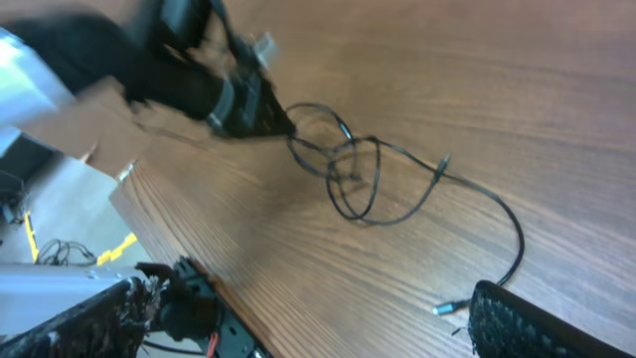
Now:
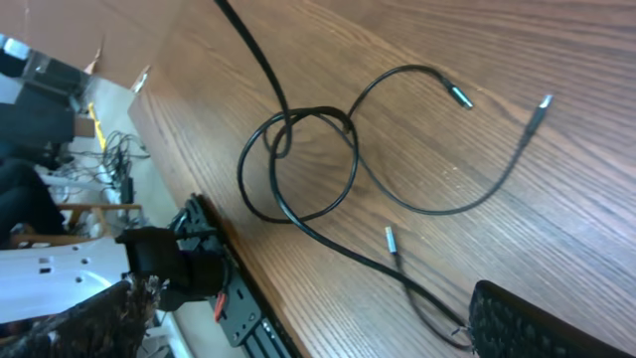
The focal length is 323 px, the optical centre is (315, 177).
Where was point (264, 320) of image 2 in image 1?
[256, 350]
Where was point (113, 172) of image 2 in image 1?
hidden
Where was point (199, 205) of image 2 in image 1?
[188, 265]
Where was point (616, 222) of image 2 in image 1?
[494, 222]
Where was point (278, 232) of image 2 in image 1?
[263, 273]
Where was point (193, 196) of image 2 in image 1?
[182, 258]
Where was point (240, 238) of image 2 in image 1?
[228, 287]
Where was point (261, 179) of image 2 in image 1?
[247, 235]
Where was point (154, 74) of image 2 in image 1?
[141, 164]
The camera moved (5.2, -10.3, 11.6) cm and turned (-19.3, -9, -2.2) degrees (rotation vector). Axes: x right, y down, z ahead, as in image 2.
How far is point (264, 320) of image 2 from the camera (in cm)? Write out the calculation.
Match in image 1: (256, 350)
Lens distortion: small
With the camera's turn undone = (256, 350) rotated by (19.3, 9, 2.2) degrees = (307, 225)
Shift in y = 225 - 320 = -95 px
Pixels from centre = 225 - 177 = 48 px
Depth = (focal length * move down - pixels from centre * move ahead) / shift = (323 * (-10.3) - 48 * 11.6) / (-95) = (-3326.9 - 556.8) / (-95) = -3883.7 / (-95) = 40.9 cm
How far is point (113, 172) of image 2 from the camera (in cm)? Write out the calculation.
Match in image 1: hidden, so can't triangulate
Depth by eye: about 265.2 cm
